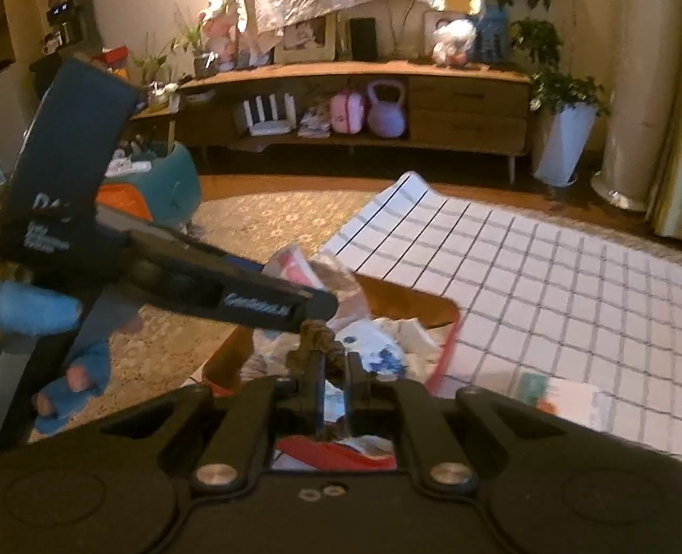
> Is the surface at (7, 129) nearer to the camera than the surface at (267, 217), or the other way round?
Of the surface at (267, 217) and the surface at (7, 129), nearest the camera position is the surface at (267, 217).
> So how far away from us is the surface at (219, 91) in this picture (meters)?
Relative to the camera, the surface at (219, 91) sits at a depth of 1.79 m.
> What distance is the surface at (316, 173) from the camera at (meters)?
The range from the camera to the surface at (316, 173) is 1.80 m.
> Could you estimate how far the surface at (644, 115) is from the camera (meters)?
The depth of the surface at (644, 115) is 1.14 m.
